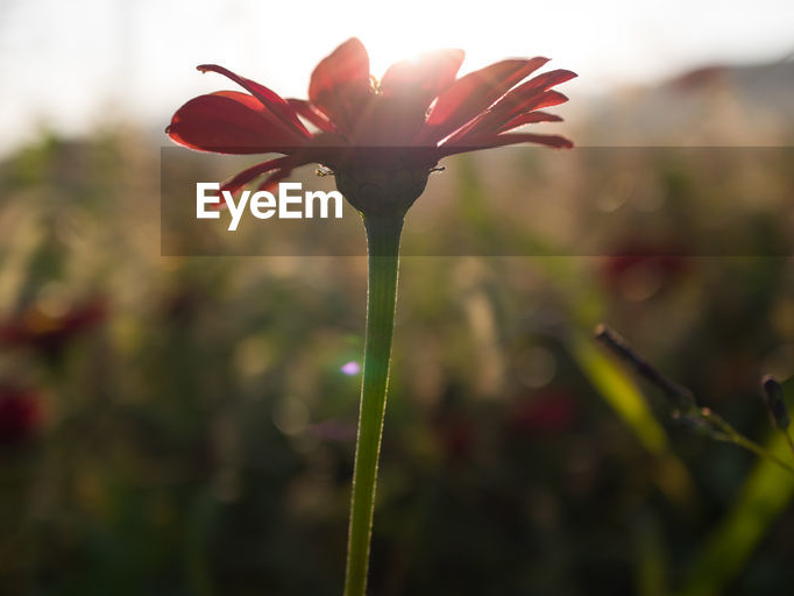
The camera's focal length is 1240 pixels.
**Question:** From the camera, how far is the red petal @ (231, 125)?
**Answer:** 0.188 m.

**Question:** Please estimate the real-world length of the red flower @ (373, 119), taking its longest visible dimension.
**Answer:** 0.058 m.

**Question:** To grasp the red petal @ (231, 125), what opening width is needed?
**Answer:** 0.009 m.

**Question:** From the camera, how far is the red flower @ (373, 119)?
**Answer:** 0.184 m.

